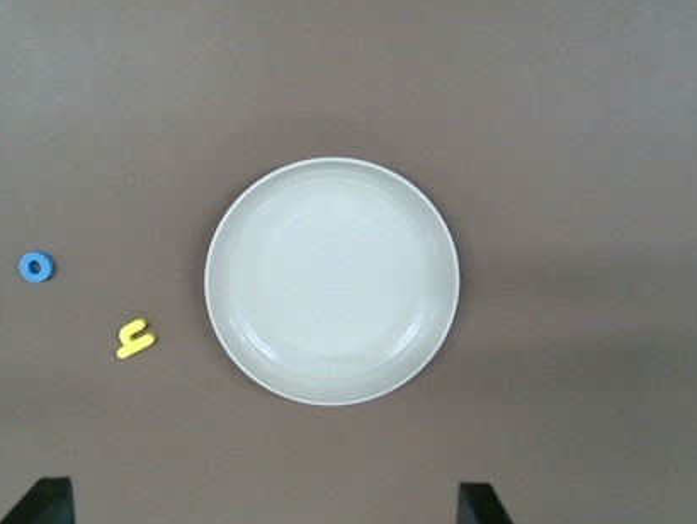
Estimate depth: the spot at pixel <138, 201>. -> about 0.518 m
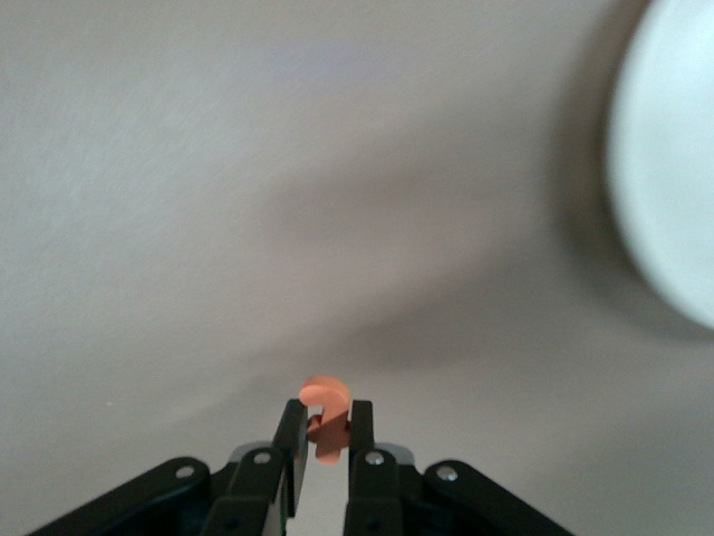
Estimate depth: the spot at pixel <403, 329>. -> about 0.214 m
